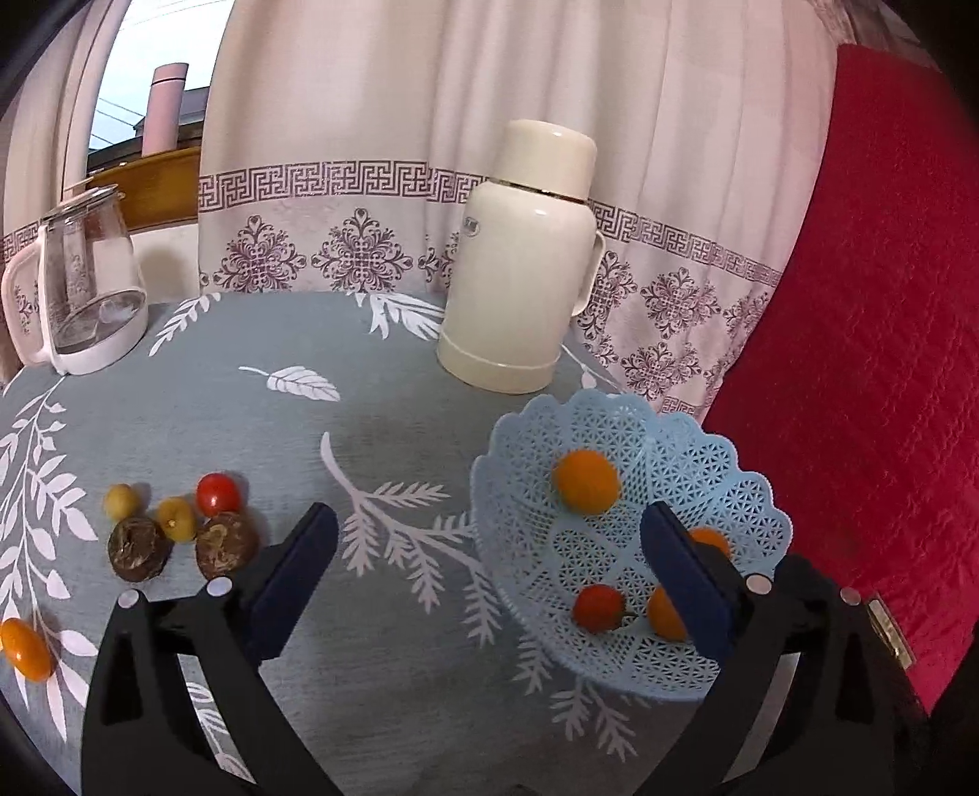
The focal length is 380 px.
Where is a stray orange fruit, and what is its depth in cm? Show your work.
Pixel: (586, 479)
Edge pixels: (561, 497), (613, 466)
Size in pixels = √((613 - 561)² + (497 - 466)²) = 61 px
Real size ≈ 4.0 cm
Depth = focal length × real size / size in pixels = 380 × 4.0 / 61 = 24.9 cm
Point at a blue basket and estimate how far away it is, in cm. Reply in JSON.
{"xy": [538, 551], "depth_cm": 21.1}
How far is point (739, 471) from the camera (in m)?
0.231
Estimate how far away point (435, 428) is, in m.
0.289
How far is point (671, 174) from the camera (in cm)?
53.9
